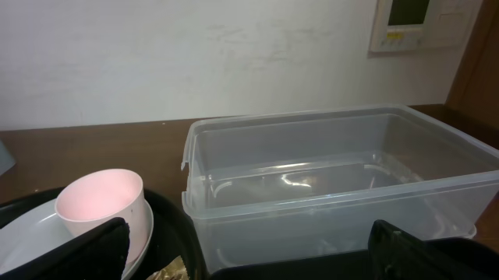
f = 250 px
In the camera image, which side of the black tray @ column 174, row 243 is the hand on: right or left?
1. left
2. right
2
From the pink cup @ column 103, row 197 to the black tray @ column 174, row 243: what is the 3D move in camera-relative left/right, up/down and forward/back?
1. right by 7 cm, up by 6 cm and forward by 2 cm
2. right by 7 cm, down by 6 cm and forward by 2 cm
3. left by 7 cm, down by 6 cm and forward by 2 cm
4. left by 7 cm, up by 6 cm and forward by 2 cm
2
